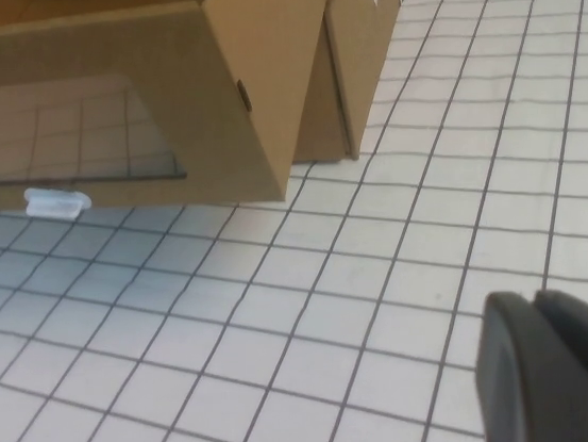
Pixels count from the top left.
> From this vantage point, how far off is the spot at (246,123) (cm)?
29.2 cm.
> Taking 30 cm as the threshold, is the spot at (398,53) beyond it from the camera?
Yes.
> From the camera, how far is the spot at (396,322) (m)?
0.400 m.
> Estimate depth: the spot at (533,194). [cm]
45.5 cm.
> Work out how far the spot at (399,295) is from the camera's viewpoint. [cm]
41.5 cm.
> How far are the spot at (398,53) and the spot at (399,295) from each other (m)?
0.315 m.
